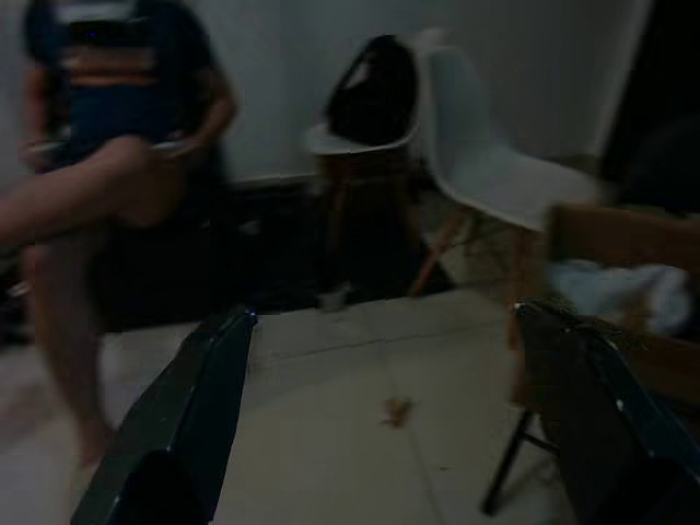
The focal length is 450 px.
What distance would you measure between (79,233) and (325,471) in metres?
0.679

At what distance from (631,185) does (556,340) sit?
863mm

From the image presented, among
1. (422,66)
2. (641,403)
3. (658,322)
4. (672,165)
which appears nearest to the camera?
(641,403)

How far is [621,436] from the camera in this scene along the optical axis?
7.1 cm

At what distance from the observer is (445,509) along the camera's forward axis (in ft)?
2.836

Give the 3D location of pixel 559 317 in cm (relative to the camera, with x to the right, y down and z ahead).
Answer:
(4.3, 1.2, 9.5)

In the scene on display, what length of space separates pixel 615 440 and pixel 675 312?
28.02 inches

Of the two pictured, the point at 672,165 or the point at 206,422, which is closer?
the point at 206,422

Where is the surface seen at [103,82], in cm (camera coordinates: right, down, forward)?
(-58.5, -41.1, 103.1)

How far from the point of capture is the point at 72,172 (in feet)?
2.640

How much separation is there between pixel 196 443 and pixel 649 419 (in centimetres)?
7.1

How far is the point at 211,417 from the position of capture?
7.9cm

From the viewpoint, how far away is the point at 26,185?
80.8 centimetres

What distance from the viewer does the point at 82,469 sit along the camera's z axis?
895mm

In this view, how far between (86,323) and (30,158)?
0.409 m

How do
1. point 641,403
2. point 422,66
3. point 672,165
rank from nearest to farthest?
point 641,403 < point 672,165 < point 422,66

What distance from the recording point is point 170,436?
0.066 metres

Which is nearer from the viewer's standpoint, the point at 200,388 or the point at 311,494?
the point at 200,388

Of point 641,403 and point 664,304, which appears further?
point 664,304

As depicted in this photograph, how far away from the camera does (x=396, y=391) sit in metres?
1.113

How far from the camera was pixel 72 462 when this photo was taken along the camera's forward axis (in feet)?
3.100

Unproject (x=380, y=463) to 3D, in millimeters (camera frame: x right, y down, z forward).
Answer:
(50, 429, 946)
